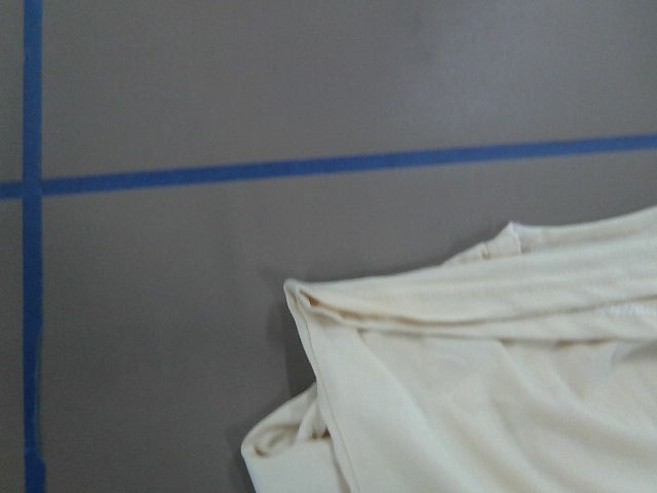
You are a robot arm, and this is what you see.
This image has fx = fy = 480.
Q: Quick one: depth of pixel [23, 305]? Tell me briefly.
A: 0.245m.
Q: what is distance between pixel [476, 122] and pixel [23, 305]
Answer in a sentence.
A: I get 0.269m.
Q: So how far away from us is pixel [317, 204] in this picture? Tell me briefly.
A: Roughly 0.266m.
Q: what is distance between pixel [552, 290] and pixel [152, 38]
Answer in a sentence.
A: It's about 0.266m.
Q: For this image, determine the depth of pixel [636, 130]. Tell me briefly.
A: Somewhere near 0.291m.
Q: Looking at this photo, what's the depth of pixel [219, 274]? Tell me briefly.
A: About 0.256m from the camera.
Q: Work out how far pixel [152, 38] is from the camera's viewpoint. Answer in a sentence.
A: The camera is 0.275m from pixel [152, 38].
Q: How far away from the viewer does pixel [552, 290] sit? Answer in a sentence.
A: I'd say 0.258m.
